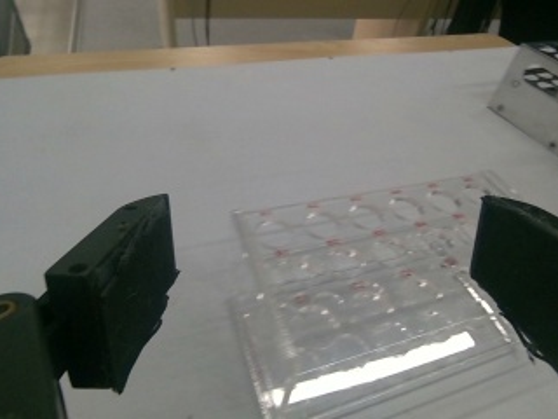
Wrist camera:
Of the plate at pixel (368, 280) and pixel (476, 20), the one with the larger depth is pixel (476, 20).
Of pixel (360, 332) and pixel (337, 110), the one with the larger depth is pixel (337, 110).
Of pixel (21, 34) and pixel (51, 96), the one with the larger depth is pixel (21, 34).
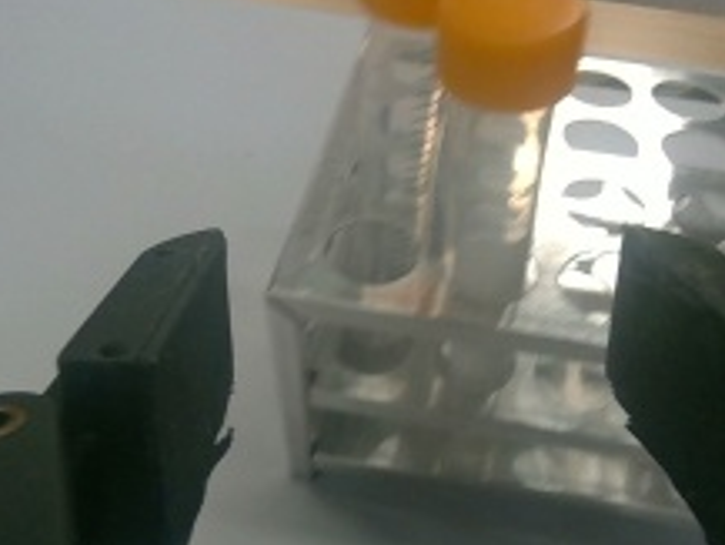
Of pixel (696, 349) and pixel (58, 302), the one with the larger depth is pixel (58, 302).
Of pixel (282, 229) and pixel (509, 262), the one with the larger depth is pixel (282, 229).
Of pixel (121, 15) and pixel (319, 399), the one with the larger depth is pixel (121, 15).
